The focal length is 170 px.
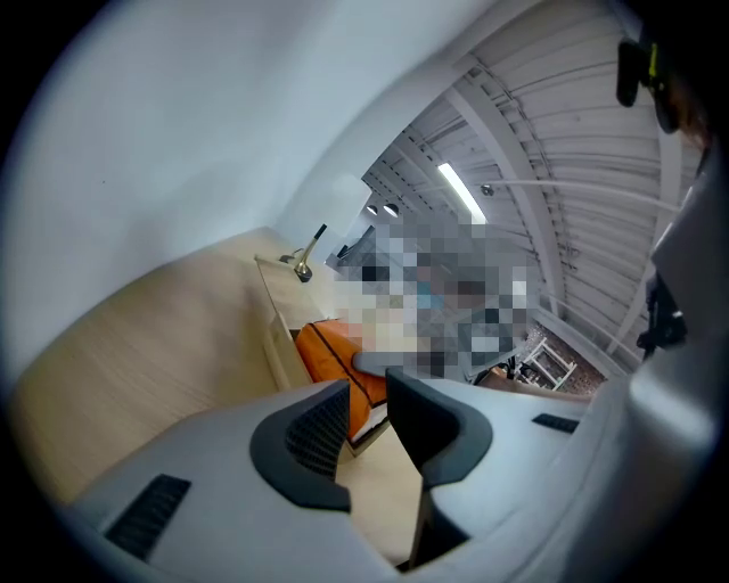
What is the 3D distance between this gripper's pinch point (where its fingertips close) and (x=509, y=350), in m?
0.137

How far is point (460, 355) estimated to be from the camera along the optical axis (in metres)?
0.153

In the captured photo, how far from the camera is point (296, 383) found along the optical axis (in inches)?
8.11

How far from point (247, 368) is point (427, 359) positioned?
0.261m

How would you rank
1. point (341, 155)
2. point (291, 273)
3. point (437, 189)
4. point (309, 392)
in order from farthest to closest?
point (437, 189) → point (341, 155) → point (291, 273) → point (309, 392)

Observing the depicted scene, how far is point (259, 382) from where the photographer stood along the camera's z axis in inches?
8.60

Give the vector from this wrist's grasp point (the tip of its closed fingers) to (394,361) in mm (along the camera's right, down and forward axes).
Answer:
(23, 30, 73)

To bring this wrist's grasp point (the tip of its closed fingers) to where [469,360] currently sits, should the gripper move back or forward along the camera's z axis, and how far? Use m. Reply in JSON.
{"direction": "forward", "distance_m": 0.037}

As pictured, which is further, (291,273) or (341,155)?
(341,155)

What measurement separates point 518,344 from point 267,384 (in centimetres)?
33.3

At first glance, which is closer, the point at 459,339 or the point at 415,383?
the point at 415,383

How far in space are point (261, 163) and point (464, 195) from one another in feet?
8.492

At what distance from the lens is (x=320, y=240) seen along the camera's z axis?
1.747 meters

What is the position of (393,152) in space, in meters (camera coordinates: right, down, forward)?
(0.616, -3.123, 3.323)

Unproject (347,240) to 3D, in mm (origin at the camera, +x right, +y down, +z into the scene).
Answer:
(-612, -1542, 5497)

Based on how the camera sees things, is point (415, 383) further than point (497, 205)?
No

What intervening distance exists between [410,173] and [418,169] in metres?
0.997

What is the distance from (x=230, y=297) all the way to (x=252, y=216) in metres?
0.398

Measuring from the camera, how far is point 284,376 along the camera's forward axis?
22.4 centimetres

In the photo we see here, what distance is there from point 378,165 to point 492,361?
5274 mm

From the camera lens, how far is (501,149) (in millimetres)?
1187

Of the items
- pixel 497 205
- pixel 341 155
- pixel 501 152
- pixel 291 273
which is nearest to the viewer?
pixel 291 273

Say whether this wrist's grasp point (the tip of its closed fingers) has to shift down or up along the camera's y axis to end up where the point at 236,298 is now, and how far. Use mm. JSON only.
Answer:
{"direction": "up", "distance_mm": 30}

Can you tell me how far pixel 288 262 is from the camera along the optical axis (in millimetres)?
553

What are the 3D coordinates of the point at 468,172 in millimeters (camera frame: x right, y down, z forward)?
(1696, -1922, 2298)

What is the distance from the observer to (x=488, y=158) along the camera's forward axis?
175.5 cm

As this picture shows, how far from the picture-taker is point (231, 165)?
25.8 centimetres
